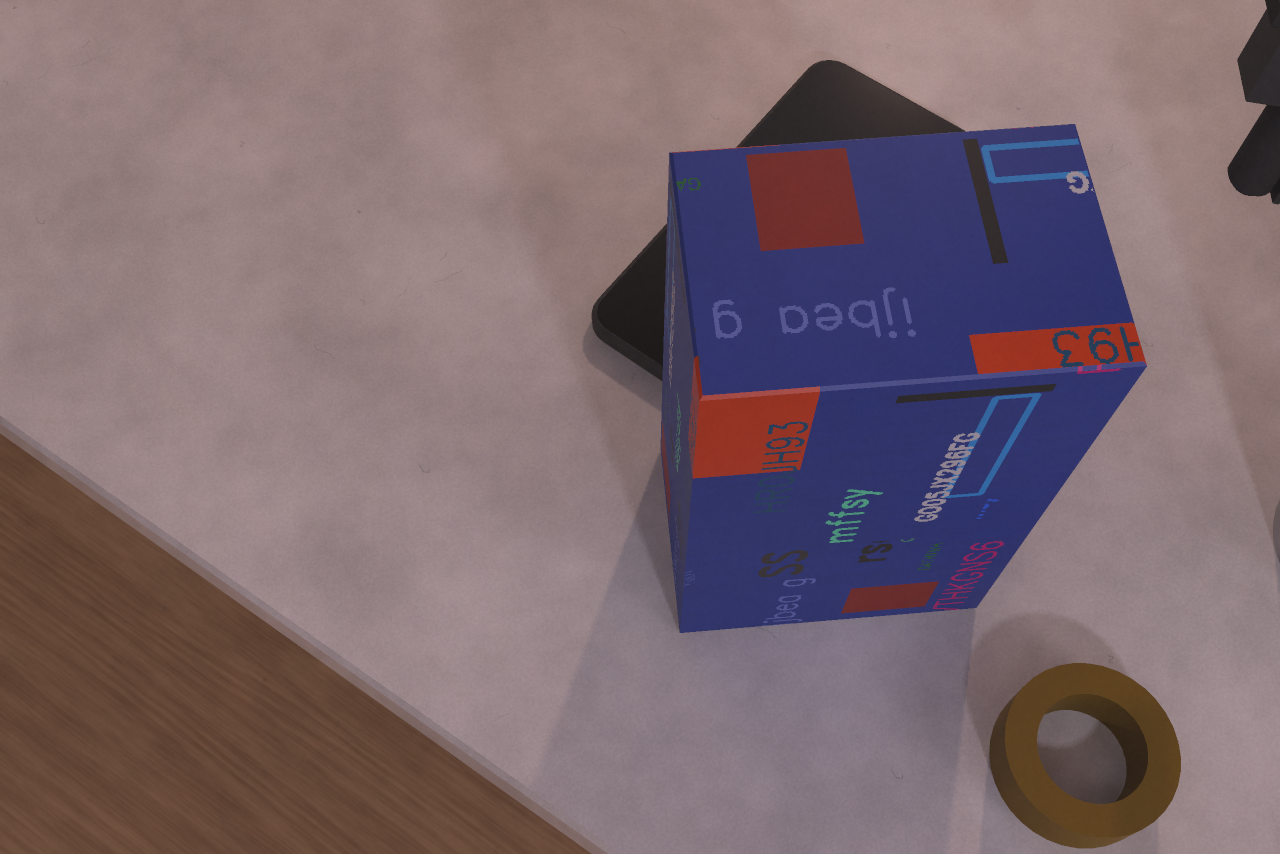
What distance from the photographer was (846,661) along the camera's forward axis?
1.353 feet

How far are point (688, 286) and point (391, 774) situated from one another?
0.900 m

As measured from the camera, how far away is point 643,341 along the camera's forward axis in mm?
455

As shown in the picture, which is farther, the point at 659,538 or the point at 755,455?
the point at 659,538

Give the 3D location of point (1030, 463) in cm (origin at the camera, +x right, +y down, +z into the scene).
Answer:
(9.5, 0.9, 31.9)

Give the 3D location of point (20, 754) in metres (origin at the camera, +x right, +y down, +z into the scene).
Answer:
(-0.522, 0.276, 1.106)

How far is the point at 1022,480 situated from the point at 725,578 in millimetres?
90

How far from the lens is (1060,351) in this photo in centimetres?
27.8

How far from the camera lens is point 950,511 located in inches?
13.49

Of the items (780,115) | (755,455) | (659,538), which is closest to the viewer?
(755,455)

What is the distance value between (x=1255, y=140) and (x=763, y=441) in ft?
0.552

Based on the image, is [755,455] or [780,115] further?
[780,115]

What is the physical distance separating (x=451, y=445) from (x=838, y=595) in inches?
5.56

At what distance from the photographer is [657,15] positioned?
0.533m

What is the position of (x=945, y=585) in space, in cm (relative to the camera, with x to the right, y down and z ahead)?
(9.2, 4.8, 39.6)

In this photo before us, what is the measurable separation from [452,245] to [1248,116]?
0.311 metres

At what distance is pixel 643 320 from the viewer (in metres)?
0.459

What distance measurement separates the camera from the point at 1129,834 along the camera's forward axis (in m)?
0.370

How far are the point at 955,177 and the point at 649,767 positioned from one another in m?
0.201

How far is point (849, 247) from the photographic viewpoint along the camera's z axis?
0.953 feet

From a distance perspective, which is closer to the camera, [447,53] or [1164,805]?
[1164,805]

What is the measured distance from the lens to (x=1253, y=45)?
33.5 centimetres

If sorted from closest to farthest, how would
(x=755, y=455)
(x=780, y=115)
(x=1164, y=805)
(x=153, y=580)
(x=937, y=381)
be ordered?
1. (x=937, y=381)
2. (x=755, y=455)
3. (x=1164, y=805)
4. (x=780, y=115)
5. (x=153, y=580)
